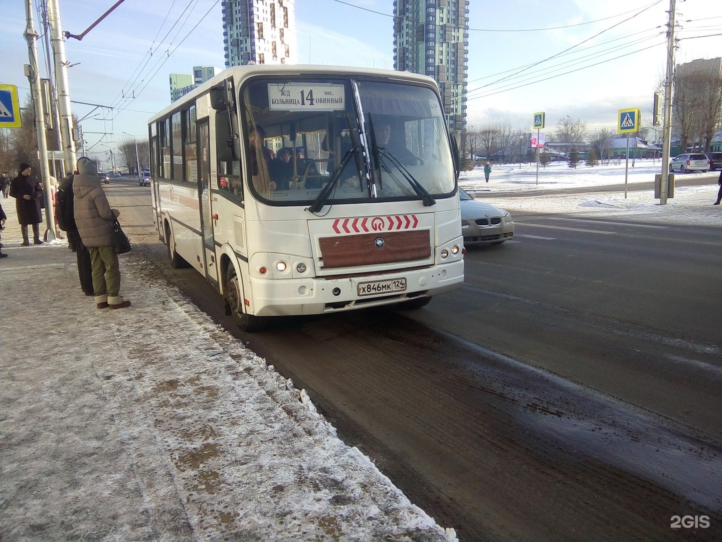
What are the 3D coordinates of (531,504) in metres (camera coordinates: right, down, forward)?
(0.94, 1.29, 3.12)

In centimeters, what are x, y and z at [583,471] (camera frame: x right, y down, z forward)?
(136, 123, 344)

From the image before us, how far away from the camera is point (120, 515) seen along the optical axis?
3006 mm

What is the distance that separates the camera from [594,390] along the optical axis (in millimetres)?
4637

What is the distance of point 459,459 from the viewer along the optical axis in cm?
362

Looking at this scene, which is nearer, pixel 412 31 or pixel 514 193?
pixel 514 193

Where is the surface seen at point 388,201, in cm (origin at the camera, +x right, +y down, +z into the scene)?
(28, -72, 581)

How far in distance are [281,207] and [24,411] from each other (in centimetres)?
272

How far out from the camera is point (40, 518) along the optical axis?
2996 mm

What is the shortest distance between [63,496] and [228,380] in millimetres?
1803

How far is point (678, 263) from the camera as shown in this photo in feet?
32.9

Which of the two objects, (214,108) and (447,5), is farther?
(447,5)

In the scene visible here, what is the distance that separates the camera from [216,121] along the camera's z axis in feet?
19.0

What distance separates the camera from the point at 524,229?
637 inches

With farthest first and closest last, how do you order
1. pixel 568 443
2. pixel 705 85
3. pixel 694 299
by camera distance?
pixel 705 85 > pixel 694 299 > pixel 568 443

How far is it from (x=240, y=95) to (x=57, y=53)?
12.4m

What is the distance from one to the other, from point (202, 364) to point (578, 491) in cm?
347

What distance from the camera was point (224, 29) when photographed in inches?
2095

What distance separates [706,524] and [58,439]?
3.99 m

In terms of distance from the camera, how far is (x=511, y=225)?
12.8 meters

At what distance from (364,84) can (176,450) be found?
159 inches

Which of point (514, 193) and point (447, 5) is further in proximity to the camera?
point (447, 5)

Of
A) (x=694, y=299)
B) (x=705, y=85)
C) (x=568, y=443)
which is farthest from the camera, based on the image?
(x=705, y=85)
